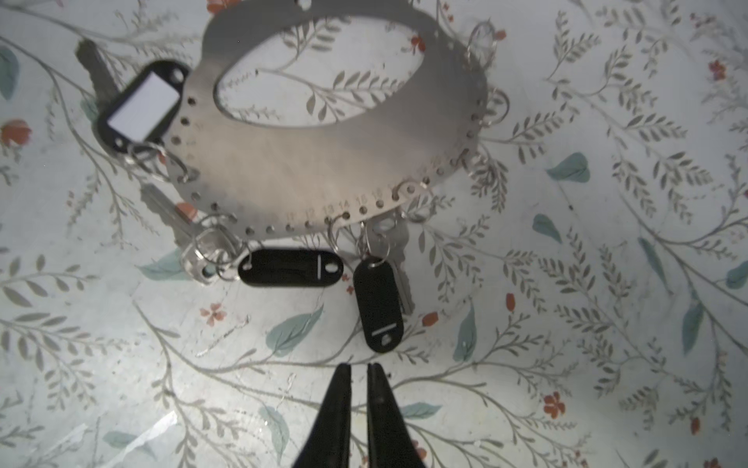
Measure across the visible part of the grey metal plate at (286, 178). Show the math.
True size ≈ 16.5 cm
Edge pixels: (173, 119), (480, 119)
Apparent size = 480 - 173 = 307 px
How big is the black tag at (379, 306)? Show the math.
True size ≈ 4.8 cm
Edge pixels: (369, 257), (389, 350)
Apparent size = √((389 - 369)² + (350 - 257)²) = 95 px
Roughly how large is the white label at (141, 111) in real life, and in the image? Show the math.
True size ≈ 3.1 cm
Edge pixels: (122, 134), (167, 83)
Apparent size = √((167 - 122)² + (134 - 83)²) = 68 px
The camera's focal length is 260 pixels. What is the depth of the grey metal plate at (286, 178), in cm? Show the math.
Depth = focal length · true size / apparent size = 260 · 16.5 / 307 = 14.0 cm
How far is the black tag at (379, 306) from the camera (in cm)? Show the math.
Depth = focal length · true size / apparent size = 260 · 4.8 / 95 = 13.1 cm
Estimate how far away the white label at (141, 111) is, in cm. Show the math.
Depth = focal length · true size / apparent size = 260 · 3.1 / 68 = 11.9 cm
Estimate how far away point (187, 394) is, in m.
0.125
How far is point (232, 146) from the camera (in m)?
0.133
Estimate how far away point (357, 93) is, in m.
0.144
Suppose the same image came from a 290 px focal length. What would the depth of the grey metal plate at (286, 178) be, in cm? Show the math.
Depth = focal length · true size / apparent size = 290 · 16.5 / 307 = 15.6 cm
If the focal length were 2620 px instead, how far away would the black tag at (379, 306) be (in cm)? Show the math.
Depth = focal length · true size / apparent size = 2620 · 4.8 / 95 = 132.4 cm
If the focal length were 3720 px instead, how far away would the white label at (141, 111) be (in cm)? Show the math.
Depth = focal length · true size / apparent size = 3720 · 3.1 / 68 = 169.6 cm
